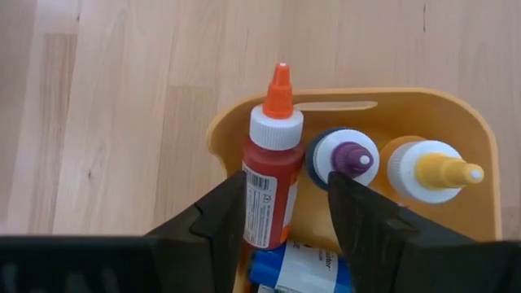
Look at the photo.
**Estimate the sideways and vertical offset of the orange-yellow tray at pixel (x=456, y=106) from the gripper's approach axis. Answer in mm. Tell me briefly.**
The gripper should go 89 millimetres right and 27 millimetres up.

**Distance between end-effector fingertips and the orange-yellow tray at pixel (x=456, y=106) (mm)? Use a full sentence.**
The gap from the gripper tips to the orange-yellow tray at pixel (x=456, y=106) is around 100 millimetres.

